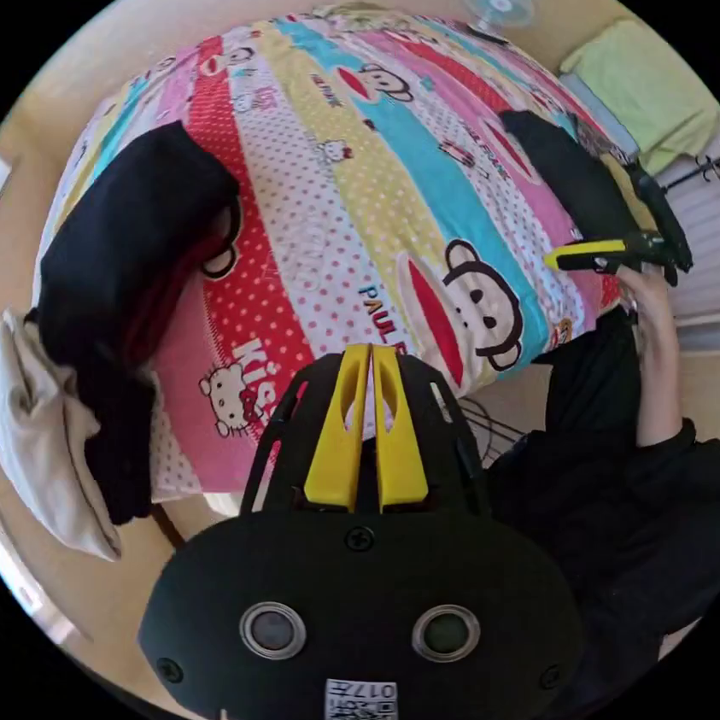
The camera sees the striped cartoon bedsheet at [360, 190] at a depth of 12 inches.
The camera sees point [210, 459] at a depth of 12 inches.
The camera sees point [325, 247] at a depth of 12 inches.
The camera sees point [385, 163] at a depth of 13 inches.
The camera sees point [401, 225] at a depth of 12 inches.
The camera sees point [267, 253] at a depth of 12 inches.
